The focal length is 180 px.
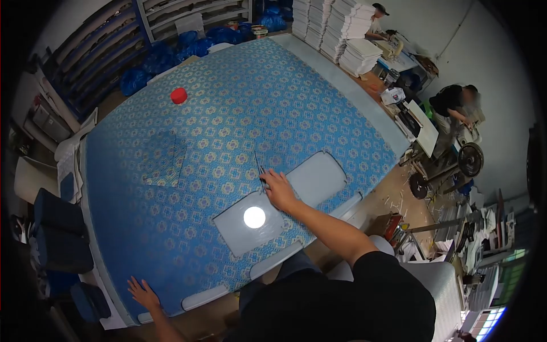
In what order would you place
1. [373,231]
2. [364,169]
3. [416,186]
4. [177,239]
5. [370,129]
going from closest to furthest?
1. [177,239]
2. [364,169]
3. [370,129]
4. [373,231]
5. [416,186]

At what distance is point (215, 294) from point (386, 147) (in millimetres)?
956

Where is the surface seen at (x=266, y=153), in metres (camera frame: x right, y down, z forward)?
(-0.027, -0.060, 0.673)

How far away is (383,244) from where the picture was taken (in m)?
1.05

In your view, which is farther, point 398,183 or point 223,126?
point 398,183

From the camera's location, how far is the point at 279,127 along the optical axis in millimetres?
723

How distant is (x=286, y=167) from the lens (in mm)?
654

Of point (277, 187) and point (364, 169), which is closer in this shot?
point (277, 187)

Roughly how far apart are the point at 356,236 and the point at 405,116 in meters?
0.87

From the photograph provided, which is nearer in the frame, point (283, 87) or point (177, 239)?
point (177, 239)

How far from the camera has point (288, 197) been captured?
530mm

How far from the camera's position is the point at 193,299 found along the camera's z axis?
18.00 inches

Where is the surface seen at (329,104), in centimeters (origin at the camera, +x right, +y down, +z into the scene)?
(27.2, -31.7, 79.2)

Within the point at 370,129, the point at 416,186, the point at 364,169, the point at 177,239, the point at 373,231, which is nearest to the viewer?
the point at 177,239

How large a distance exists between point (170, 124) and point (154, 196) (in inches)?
13.49

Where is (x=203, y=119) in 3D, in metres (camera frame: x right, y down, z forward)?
(-0.313, -0.217, 0.718)

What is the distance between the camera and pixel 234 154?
2.183 feet

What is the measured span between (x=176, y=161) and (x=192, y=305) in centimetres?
58.0

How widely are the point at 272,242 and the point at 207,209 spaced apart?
253 mm

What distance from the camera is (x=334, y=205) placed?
62.0 cm

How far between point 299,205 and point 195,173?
0.41 m

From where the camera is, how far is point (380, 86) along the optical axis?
0.90 meters

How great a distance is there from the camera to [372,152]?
2.327 feet
